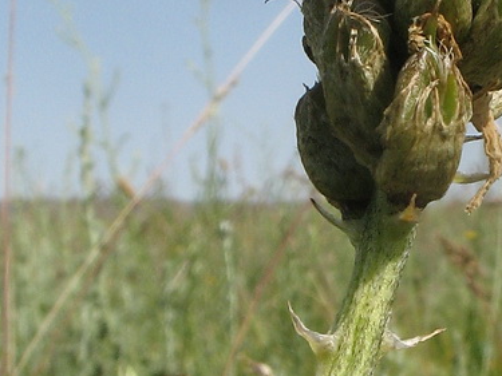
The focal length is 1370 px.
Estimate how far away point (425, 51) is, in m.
0.13
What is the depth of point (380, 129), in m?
0.13
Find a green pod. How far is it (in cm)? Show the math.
Pixel: (423, 126)
Edges: (408, 206), (443, 38)
Span in pixels = sqrt((443 - 408)**2 + (206 - 38)**2) = 172 px
True span ~ 1.6 cm
Depth = focal length * true span / span in pixels = 1370 * 1.6 / 172 = 12.7 cm
